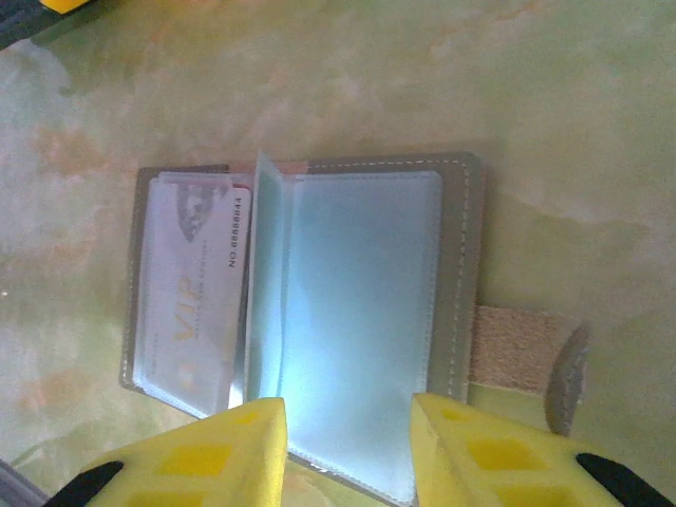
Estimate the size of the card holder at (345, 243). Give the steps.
Real size ~ 9.4 cm
Edges: (326, 470), (350, 174)
Size in pixels = sqrt((350 - 326)**2 + (470 - 174)**2) = 297 px
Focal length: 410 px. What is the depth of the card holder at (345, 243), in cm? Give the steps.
Depth = focal length * real size / size in pixels = 410 * 9.4 / 297 = 13.0 cm
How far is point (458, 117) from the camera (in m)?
0.118
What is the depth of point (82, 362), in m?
0.228
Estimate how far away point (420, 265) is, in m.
0.115
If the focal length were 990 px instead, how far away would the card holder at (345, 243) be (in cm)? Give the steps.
Depth = focal length * real size / size in pixels = 990 * 9.4 / 297 = 31.3 cm
